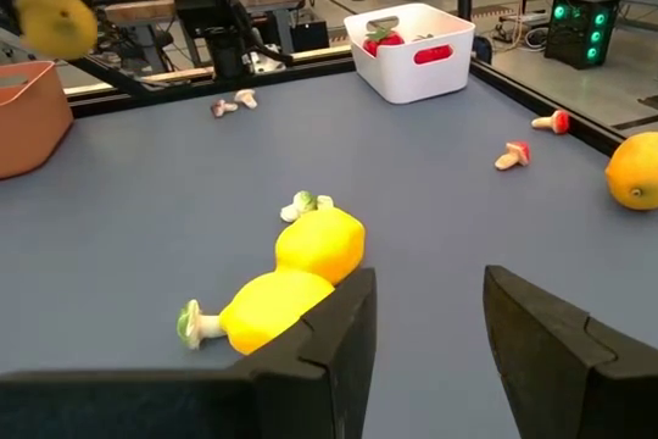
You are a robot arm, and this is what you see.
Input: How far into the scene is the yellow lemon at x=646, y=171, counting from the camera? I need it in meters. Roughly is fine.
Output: 0.30
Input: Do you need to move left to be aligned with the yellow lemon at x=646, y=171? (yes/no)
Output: no
